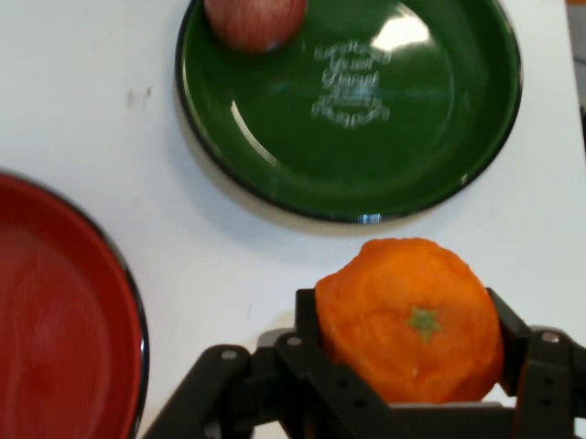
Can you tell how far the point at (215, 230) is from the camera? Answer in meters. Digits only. 0.363
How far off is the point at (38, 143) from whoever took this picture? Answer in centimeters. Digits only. 37.5
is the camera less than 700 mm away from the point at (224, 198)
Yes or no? Yes.
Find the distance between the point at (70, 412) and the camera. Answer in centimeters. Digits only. 32.8
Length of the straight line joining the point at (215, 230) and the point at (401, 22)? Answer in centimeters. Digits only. 20.3
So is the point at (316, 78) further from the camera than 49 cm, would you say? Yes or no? No.
